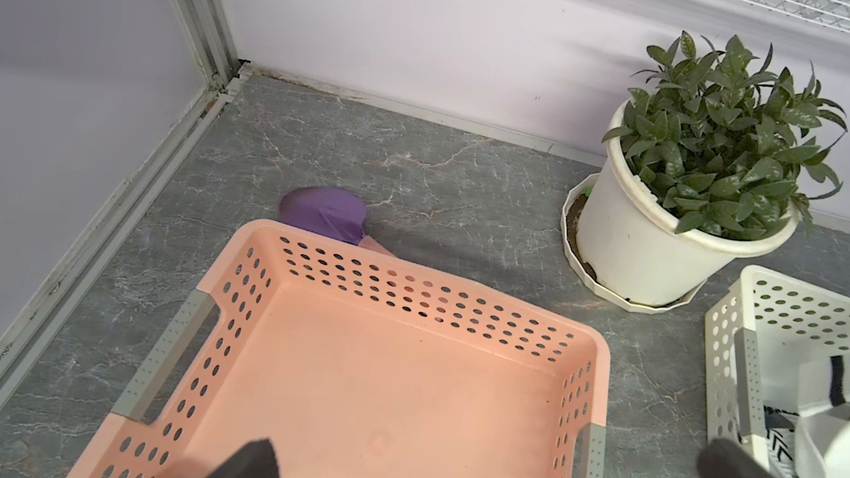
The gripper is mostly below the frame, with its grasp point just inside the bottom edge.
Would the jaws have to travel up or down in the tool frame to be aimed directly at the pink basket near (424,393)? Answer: down
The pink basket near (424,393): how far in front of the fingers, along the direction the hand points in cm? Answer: 20.4 centimeters
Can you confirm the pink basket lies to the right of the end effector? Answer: no
